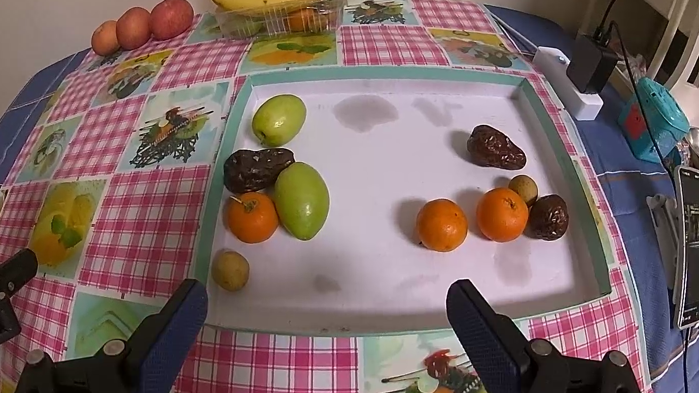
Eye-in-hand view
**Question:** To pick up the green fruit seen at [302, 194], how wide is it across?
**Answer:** 3.7 centimeters

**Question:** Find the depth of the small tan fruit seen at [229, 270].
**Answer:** 19.0 centimeters

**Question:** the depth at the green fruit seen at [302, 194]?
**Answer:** 20.0 centimeters

